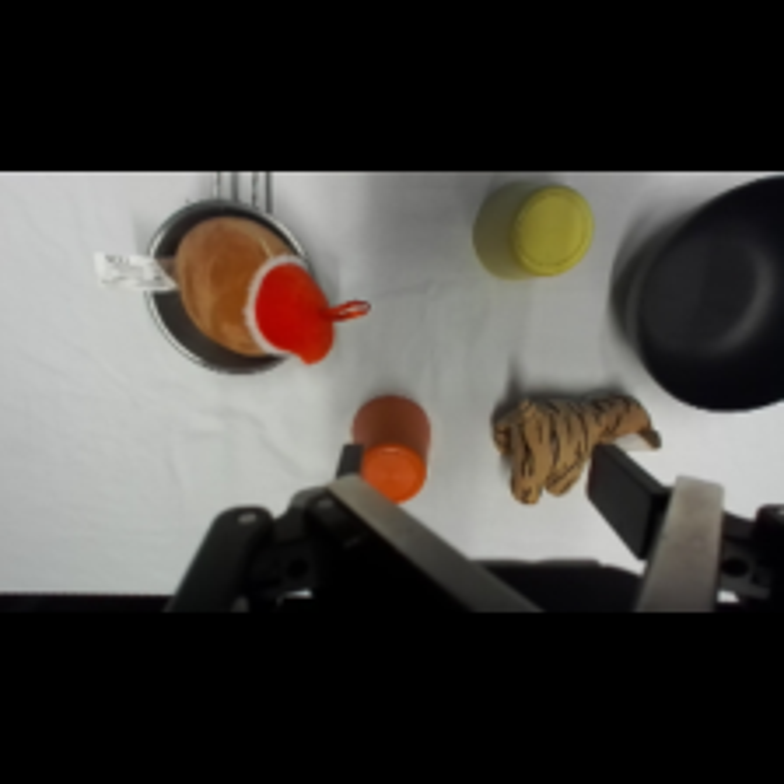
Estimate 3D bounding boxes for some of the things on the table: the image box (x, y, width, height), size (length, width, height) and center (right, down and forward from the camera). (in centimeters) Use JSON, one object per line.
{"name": "yellow-green cup", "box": [472, 186, 123, 94], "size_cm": [6.4, 5.9, 9.5], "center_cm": [9.6, -11.6, 31.6]}
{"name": "orange cup", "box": [354, 396, 76, 108], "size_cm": [6.4, 5.9, 8.5], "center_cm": [0.1, 4.0, 37.6]}
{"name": "tiger striped plush toy", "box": [494, 396, 168, 108], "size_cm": [13.9, 9.5, 6.3], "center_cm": [16.6, 4.7, 38.8]}

